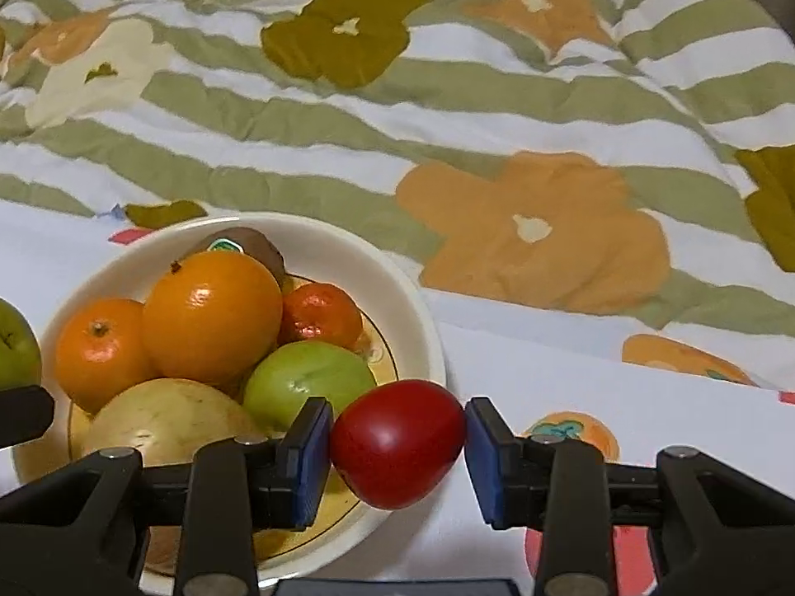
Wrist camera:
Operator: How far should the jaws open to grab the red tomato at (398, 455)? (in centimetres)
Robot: approximately 3.0 cm
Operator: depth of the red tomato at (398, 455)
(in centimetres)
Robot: approximately 12.5 cm
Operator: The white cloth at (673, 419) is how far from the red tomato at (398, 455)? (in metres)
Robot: approximately 0.190 m
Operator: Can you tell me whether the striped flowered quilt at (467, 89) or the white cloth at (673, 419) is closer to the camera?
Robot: the white cloth
